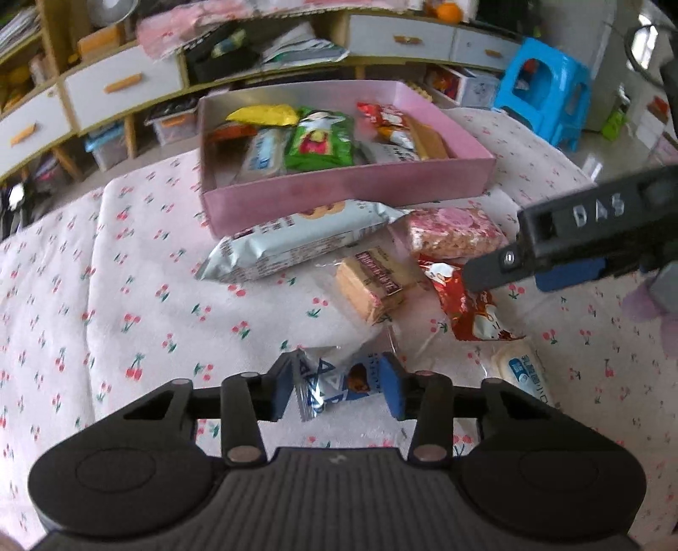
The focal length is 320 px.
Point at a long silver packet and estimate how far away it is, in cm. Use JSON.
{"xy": [265, 249], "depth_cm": 18.1}
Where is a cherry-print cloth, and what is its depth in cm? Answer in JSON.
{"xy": [106, 314], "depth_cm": 18.0}
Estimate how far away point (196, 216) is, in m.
0.234
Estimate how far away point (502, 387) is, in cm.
8.7
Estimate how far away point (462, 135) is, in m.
0.273
